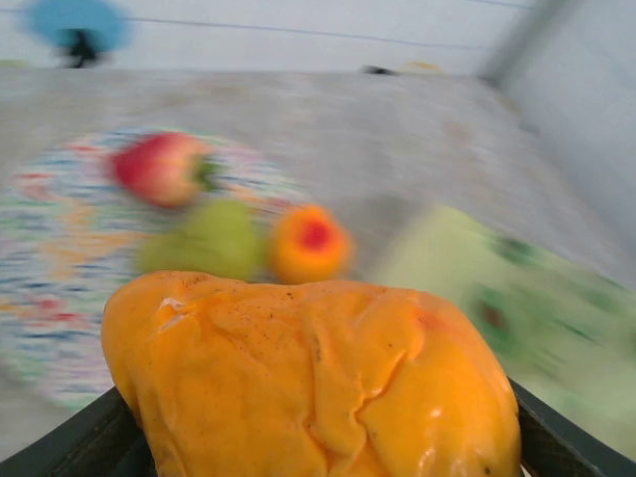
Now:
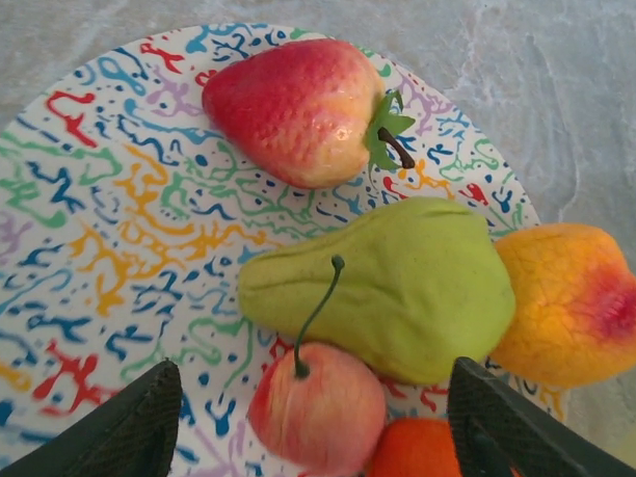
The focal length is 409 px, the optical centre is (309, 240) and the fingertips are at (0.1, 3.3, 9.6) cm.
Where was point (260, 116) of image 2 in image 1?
[136, 174]
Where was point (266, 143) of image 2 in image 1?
[141, 187]
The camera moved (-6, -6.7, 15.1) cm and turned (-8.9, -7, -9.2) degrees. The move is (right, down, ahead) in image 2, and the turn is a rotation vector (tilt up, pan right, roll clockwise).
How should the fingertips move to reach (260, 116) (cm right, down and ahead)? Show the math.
Same point in image 1: (136, 174)
Lens distortion: small
Corrected for the turn = (136, 174) rotated by (8.9, 7, 9.2) degrees = (204, 88)
Shift in x = 204 - 260 = -56 px
Pixels from centre = 204 - 309 = -105 px
Depth = (focal length · move right - pixels from centre · move ahead) / shift = (409 · (-6) - (-105) · 15.1) / (-56) = (-2454 - (-1585.5)) / (-56) = -868.5 / (-56) = 15.5 cm
Right of the camera = (x - centre x) · depth / focal length = (260 - 309) · 15.5 / 409 = -1.9 cm
Down from the camera = (y - centre y) · depth / focal length = (116 - 240) · 15.5 / 409 = -4.7 cm
Offset = (right, down, depth) - fingertips = (-1.9, -4.7, 15.5) - (0.1, 3.3, 9.6) = (-2.0, -8.0, 5.9) cm
Is that point where the fingertips would close? no
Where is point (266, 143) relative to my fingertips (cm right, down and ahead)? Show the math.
Same point in image 1: (141, 187)
Lens distortion: small
Corrected for the turn = (141, 187) rotated by (8.9, 7, 9.2) degrees = (207, 102)
Shift in x = 207 - 266 = -59 px
Pixels from centre = 207 - 309 = -102 px
Depth = (focal length · move right - pixels from centre · move ahead) / shift = (409 · (-6) - (-102) · 15.1) / (-59) = (-2454 - (-1540.2)) / (-59) = -913.8 / (-59) = 15.5 cm
Right of the camera = (x - centre x) · depth / focal length = (266 - 309) · 15.5 / 409 = -1.6 cm
Down from the camera = (y - centre y) · depth / focal length = (143 - 240) · 15.5 / 409 = -3.7 cm
Offset = (right, down, depth) - fingertips = (-1.6, -3.7, 15.5) - (0.1, 3.3, 9.6) = (-1.7, -7.0, 5.9) cm
Is that point where the fingertips would close? no
